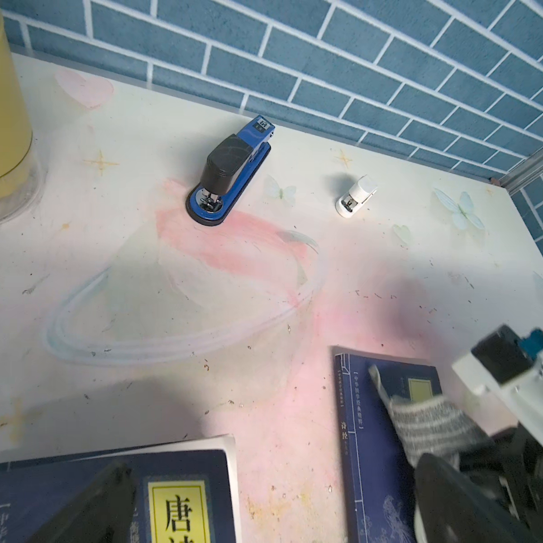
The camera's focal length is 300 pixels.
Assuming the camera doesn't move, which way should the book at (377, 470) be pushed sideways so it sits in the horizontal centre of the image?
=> Left
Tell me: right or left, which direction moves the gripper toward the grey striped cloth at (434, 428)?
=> Right
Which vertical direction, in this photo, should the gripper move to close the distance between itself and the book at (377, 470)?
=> Down
